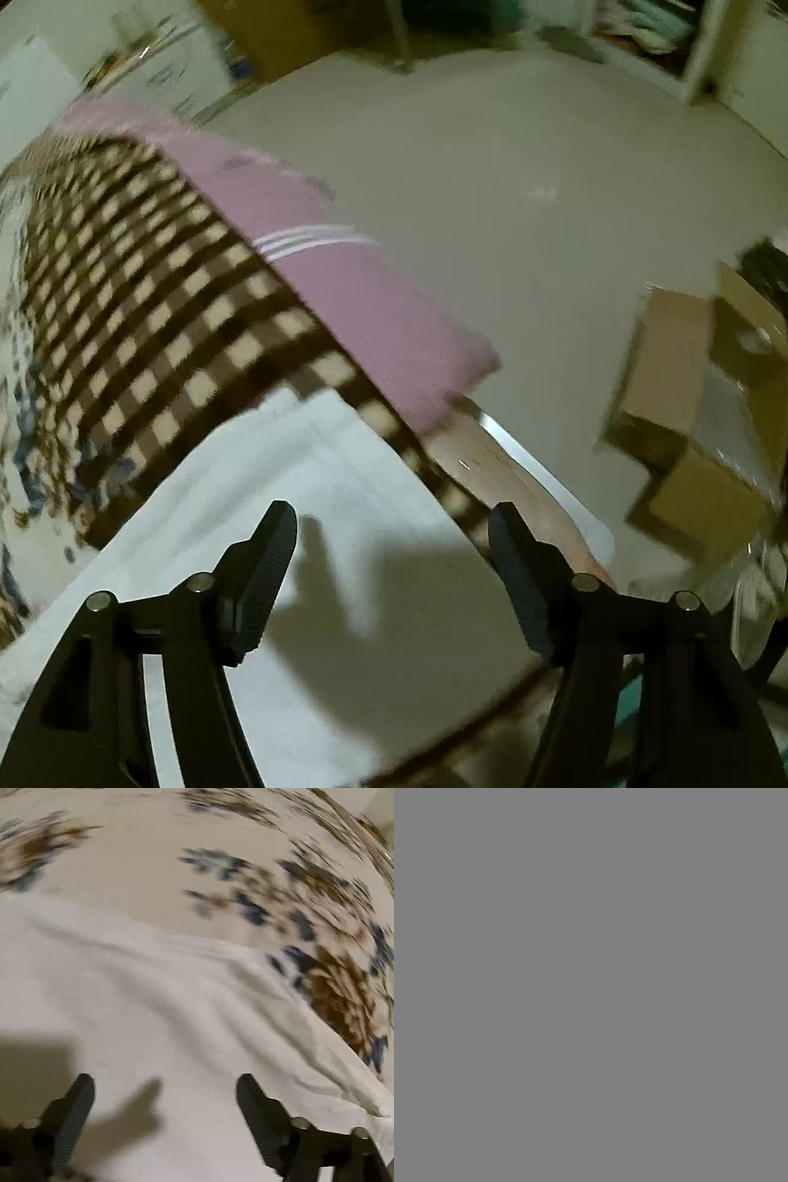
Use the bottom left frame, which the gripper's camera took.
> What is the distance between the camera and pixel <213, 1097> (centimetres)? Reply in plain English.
Pixel <213, 1097> is at a depth of 18.8 centimetres.
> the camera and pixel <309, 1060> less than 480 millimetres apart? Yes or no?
Yes
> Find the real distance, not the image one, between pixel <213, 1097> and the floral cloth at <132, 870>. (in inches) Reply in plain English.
The actual distance between pixel <213, 1097> and the floral cloth at <132, 870> is close to 9.5 inches.
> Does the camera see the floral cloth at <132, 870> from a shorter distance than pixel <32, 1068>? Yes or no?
No
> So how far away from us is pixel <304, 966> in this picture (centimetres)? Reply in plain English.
The range from the camera to pixel <304, 966> is 25.0 centimetres.
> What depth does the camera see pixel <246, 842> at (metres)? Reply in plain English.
From the viewpoint of this photo, pixel <246, 842> is 0.294 metres away.
